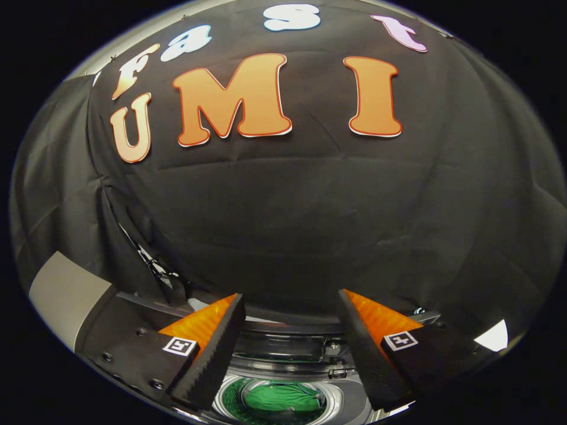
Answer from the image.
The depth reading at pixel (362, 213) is 23.3 inches.
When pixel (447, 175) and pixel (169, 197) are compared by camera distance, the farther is pixel (169, 197).
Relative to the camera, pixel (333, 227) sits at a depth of 24.7 inches.
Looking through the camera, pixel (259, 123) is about 19.4 inches away.
